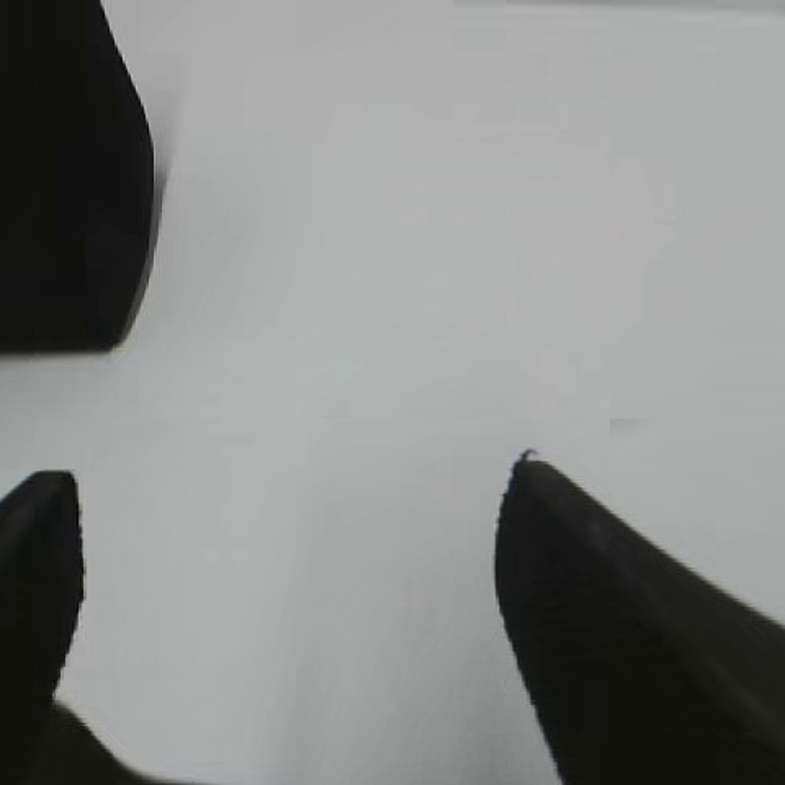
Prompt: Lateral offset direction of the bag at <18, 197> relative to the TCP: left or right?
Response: left

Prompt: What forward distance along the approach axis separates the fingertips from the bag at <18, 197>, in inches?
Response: 10.5

